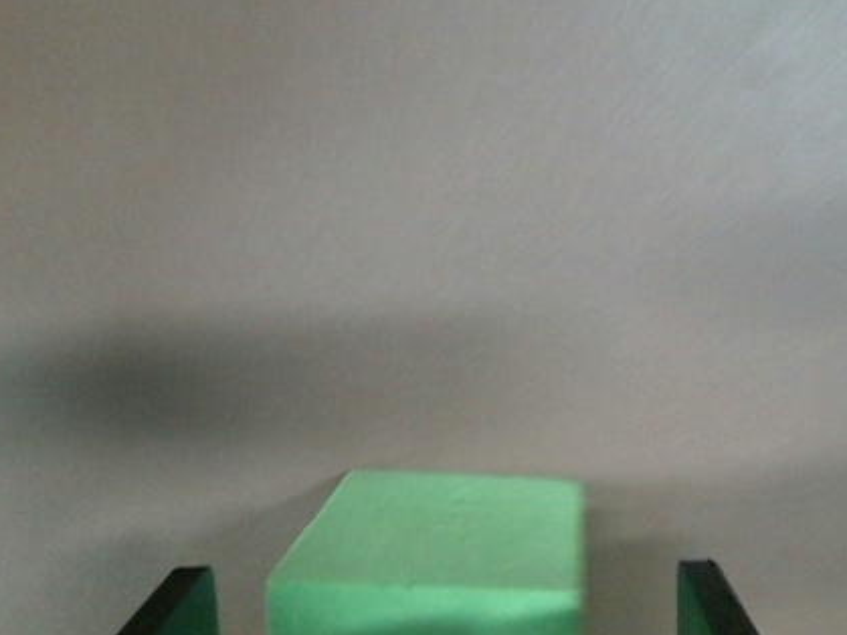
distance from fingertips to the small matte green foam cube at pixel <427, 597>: 1.8 centimetres
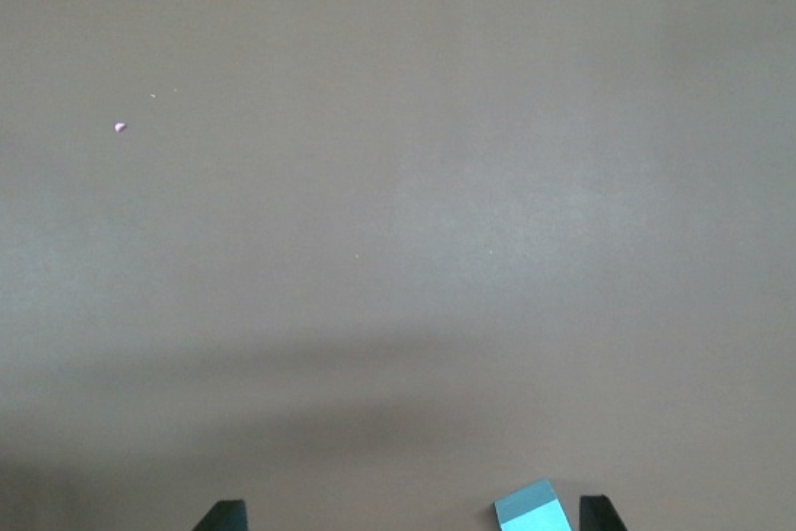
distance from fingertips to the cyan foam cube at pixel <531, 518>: 40.9 centimetres
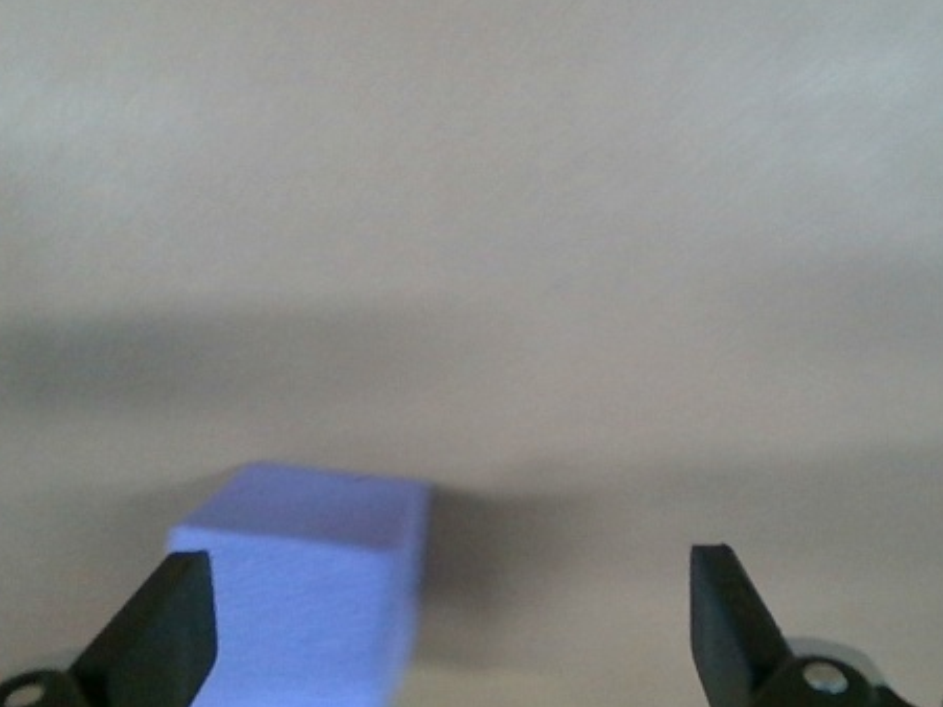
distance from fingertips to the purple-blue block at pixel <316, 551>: 5.7 centimetres
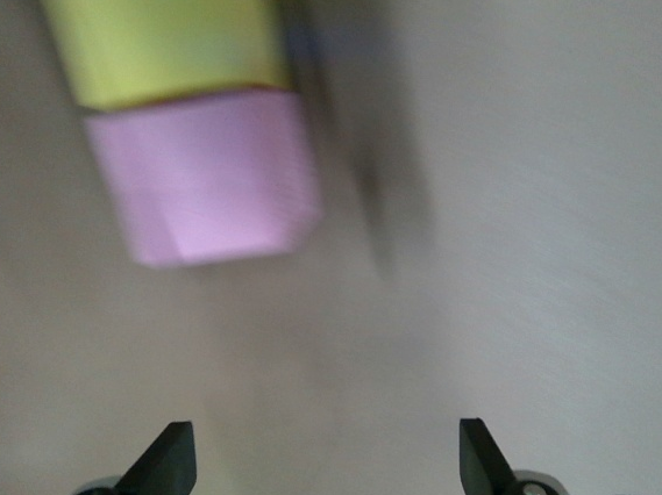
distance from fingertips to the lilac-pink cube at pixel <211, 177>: 10.0 centimetres
